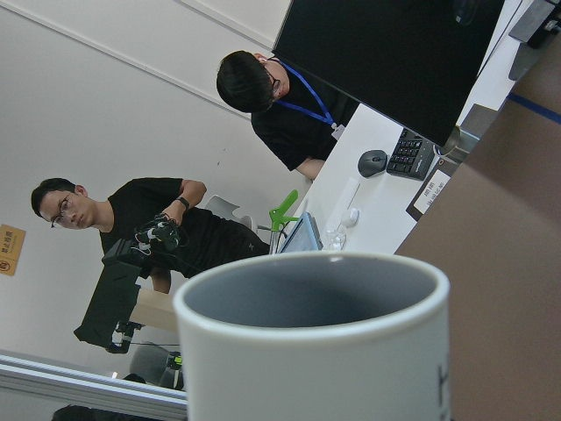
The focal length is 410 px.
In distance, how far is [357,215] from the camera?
3.500 feet

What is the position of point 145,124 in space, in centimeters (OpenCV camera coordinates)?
(-81.7, -50.3, 242.5)

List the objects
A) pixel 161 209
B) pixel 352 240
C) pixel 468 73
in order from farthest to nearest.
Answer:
pixel 161 209 > pixel 352 240 > pixel 468 73

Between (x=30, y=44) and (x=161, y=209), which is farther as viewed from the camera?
(x=30, y=44)

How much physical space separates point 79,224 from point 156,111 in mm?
945

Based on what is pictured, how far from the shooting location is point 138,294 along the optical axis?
1.51 metres

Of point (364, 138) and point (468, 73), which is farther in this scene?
point (364, 138)

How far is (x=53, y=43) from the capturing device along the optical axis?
2.15m

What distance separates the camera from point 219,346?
98 millimetres

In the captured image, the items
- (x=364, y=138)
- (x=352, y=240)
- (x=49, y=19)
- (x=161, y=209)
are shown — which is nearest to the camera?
(x=352, y=240)

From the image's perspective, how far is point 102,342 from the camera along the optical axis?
1531 mm

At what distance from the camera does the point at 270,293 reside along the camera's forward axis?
161 millimetres

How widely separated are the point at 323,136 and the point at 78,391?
3.874 ft

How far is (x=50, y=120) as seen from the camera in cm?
231.8

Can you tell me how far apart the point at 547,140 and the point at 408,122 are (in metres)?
0.18

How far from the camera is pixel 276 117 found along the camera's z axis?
158.8 cm

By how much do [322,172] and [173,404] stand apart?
84.5cm

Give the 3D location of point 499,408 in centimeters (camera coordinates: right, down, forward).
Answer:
(24.5, 22.4, 45.4)

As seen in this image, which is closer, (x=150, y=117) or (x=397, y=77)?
(x=397, y=77)

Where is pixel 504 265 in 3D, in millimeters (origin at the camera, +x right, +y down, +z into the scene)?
(282, 71, 512)

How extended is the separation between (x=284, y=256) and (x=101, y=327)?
5.091 ft

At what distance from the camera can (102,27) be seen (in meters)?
2.16

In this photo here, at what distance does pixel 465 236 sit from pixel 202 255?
1415 millimetres
